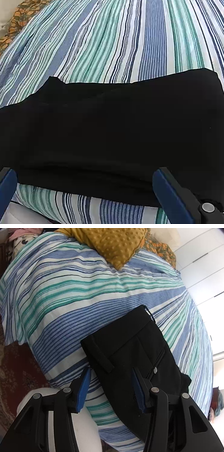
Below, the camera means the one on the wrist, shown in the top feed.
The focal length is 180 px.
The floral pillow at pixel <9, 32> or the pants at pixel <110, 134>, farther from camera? floral pillow
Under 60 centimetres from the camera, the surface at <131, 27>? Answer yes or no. yes
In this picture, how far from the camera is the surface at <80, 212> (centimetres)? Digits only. 19.4
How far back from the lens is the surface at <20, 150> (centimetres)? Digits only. 29.4
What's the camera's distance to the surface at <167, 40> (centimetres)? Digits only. 31.4
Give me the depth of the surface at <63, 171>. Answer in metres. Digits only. 0.223
